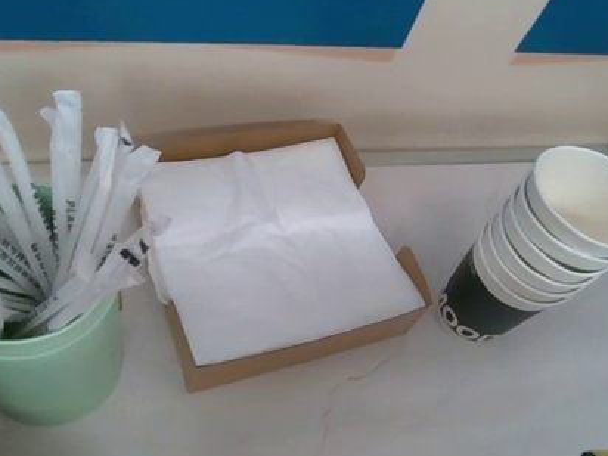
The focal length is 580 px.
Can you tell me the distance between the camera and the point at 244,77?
53.3cm

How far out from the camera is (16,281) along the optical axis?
1.166 feet

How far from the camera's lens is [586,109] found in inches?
28.00

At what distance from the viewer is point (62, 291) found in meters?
0.29

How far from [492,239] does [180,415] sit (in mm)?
274

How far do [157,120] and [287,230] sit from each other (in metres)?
0.17

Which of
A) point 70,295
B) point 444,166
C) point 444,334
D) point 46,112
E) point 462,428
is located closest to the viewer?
point 70,295

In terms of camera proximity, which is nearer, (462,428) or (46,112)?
(46,112)

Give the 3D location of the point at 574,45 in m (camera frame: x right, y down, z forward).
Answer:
(0.271, -0.183, 0.608)

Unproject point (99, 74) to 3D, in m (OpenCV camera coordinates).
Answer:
(-0.173, -0.129, 0.488)

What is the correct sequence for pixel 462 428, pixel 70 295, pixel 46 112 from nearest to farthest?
pixel 70 295, pixel 46 112, pixel 462 428

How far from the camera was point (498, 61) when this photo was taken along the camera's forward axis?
1.967ft

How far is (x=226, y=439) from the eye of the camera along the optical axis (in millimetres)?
436

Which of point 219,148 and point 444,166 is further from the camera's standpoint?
point 444,166

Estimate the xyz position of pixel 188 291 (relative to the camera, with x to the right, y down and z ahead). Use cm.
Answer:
(-9.0, 4.9, 44.5)

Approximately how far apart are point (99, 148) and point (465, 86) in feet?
1.41

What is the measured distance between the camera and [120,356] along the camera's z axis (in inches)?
16.49

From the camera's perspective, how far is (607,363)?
0.57 m

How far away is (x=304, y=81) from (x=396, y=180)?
153mm

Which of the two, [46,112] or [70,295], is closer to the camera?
[70,295]

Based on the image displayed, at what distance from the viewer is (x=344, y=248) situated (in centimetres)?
51.5

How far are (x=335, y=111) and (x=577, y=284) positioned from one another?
0.29m

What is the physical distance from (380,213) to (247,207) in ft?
0.52
